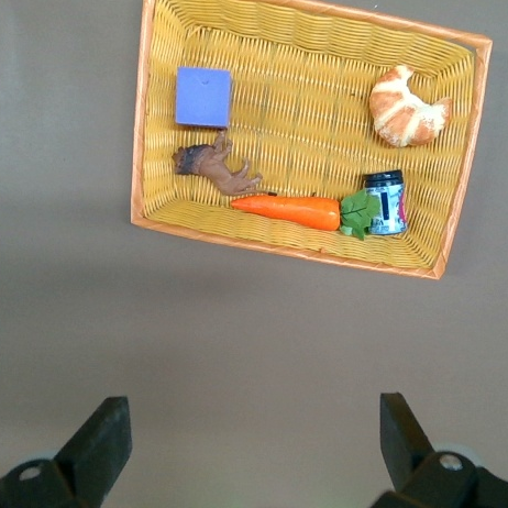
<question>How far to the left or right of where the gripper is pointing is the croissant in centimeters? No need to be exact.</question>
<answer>16 to the right</answer>
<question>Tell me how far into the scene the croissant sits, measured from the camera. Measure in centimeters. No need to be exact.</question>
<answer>51</answer>
